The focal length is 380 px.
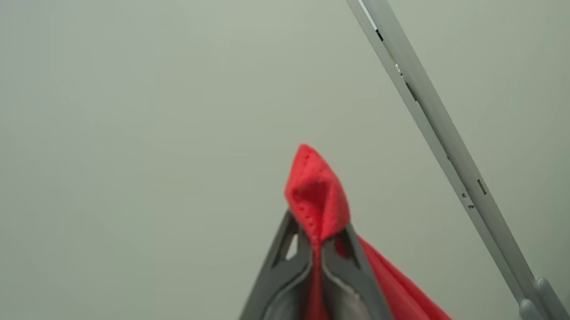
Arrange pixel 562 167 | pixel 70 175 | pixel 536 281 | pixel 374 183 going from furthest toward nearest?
pixel 562 167 → pixel 536 281 → pixel 374 183 → pixel 70 175

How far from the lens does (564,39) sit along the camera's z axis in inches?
36.59

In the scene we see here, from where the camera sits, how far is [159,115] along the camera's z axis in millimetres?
497

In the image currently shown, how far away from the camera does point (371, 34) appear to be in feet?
2.29

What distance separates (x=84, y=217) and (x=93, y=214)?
0.40 inches

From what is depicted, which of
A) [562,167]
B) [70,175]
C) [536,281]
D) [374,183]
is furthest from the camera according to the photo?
[562,167]

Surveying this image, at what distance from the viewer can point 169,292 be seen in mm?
458

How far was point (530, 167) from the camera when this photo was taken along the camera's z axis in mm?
791

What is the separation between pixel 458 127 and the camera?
73.3cm

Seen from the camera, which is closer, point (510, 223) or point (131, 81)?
point (131, 81)

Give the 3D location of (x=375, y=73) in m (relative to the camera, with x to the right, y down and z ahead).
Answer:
(0.164, -0.155, 0.677)

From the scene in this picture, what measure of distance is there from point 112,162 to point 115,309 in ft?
0.57

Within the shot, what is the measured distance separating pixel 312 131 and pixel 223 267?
249mm

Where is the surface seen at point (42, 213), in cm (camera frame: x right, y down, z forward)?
(-26.8, 6.0, 42.0)

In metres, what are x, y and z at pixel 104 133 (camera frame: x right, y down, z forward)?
(-0.216, -0.032, 0.464)

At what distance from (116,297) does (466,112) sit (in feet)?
2.28

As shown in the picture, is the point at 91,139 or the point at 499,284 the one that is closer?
the point at 91,139

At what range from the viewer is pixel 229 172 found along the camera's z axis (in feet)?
1.71

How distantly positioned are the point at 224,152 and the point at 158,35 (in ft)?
0.57

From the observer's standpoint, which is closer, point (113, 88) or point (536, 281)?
point (113, 88)

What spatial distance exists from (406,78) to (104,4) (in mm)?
506

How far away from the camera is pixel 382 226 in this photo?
2.027ft

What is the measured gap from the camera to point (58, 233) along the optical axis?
422 millimetres
